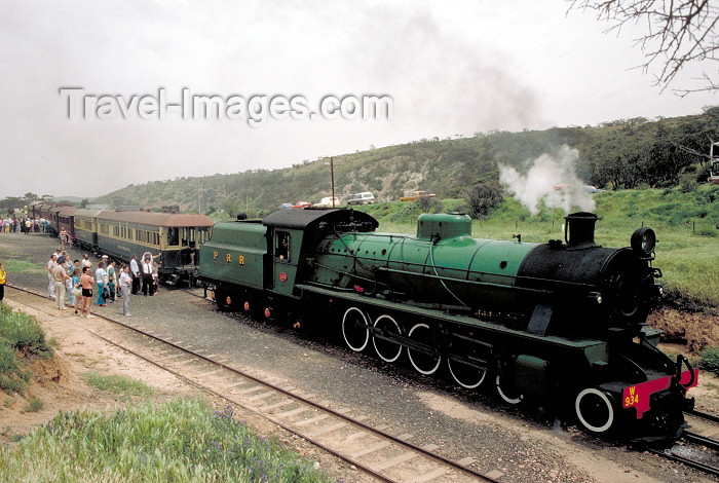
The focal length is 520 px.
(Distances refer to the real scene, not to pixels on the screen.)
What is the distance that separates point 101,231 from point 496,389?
24823 mm

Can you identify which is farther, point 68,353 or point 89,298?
point 89,298

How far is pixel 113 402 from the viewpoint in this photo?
317 inches

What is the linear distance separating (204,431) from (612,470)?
5.14 metres

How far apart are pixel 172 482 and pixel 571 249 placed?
6422 millimetres

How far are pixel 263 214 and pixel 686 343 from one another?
38.8 metres

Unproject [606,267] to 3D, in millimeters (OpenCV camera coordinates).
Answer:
(3550, 376, 7414)

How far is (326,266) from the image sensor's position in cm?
1287

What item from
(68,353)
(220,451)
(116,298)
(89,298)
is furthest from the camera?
(116,298)

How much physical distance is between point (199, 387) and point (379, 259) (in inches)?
177

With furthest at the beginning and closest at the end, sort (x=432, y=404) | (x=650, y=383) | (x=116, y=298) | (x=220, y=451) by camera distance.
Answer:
(x=116, y=298), (x=432, y=404), (x=650, y=383), (x=220, y=451)

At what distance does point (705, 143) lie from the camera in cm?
2358

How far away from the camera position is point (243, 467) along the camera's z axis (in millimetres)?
5465

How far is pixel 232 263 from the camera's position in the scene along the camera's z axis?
50.2ft

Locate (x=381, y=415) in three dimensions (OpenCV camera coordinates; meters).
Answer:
(0.35, 2.77, 8.21)

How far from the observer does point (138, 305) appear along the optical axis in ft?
54.4

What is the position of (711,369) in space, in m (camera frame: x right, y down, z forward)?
(6.99, 2.54, 10.25)

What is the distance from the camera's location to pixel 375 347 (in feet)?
36.5

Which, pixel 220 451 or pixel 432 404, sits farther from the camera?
pixel 432 404

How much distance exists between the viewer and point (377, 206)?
133ft

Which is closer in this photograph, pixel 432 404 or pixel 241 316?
pixel 432 404

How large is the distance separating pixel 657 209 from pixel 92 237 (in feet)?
97.0

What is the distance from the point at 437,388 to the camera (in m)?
9.45
